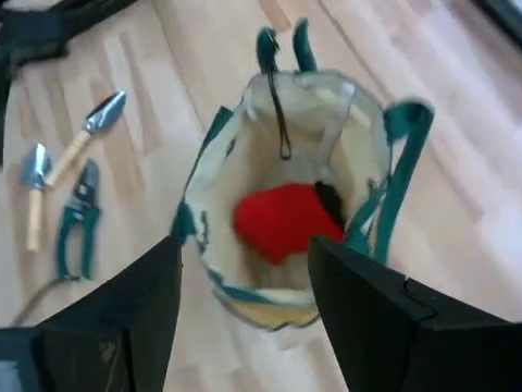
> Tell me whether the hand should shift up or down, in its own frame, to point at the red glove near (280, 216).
Down.
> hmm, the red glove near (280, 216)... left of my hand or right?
Right.
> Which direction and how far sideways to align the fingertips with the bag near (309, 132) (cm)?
Right by 7.8 cm.
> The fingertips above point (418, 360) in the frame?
Yes.
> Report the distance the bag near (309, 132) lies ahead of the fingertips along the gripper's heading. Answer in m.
Approx. 0.253 m.
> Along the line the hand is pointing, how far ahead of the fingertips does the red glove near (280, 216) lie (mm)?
Approx. 208 mm.
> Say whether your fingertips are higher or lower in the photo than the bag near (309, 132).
Lower.
